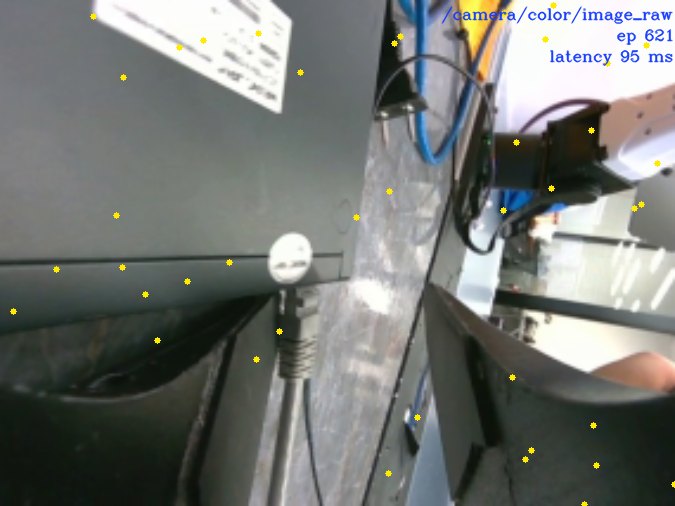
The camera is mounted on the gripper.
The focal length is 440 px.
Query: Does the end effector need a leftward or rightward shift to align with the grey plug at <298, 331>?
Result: Left.
